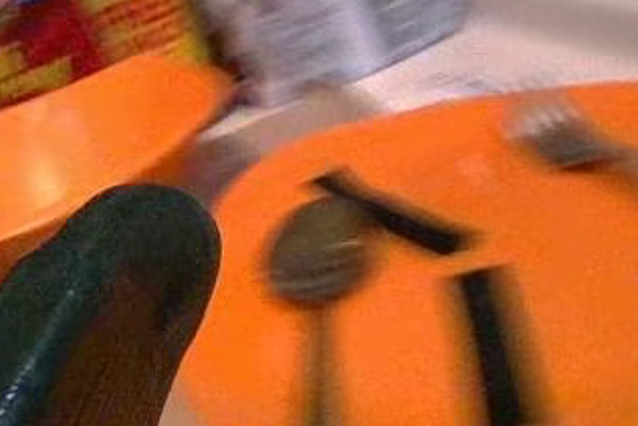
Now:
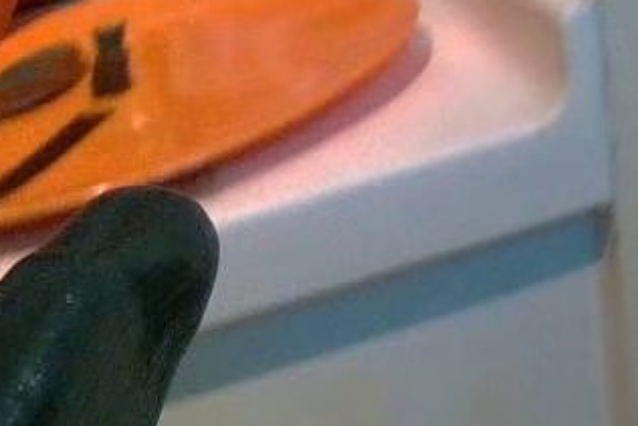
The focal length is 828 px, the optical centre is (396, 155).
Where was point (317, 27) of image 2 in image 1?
[637, 138]
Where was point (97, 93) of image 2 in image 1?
[426, 250]
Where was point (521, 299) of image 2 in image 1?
out of view
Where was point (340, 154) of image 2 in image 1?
out of view
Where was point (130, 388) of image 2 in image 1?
on the gripper
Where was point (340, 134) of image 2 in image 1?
out of view
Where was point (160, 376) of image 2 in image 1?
on the gripper
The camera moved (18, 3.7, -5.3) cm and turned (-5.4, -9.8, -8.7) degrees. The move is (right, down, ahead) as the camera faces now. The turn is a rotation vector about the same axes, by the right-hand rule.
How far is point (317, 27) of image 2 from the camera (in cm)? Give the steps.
Match in image 1: (637, 138)
Lens distortion: small
Corrected for the turn = (637, 138) rotated by (5.4, 9.8, 8.7) degrees = (807, 107)
Parallax in x = 807 - 317 = 490 px
Pixels from centre = 807 - 396 = 411 px
Depth = (focal length * move right - pixels from centre * move ahead) / parallax = (828 * 18 - 411 * (-5.3)) / 490 = (14904 - (-2178.3)) / 490 = 17082.3 / 490 = 34.9 cm
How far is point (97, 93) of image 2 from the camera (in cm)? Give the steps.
Match in image 1: (426, 250)
Lens distortion: small
Corrected for the turn = (426, 250) rotated by (5.4, 9.8, 8.7) degrees = (560, 187)
Parallax in x = 560 - 97 = 463 px
Pixels from centre = 560 - 396 = 164 px
Depth = (focal length * move right - pixels from centre * move ahead) / parallax = (828 * 18 - 164 * (-5.3)) / 463 = (14904 - (-869.2)) / 463 = 15773.2 / 463 = 34.1 cm
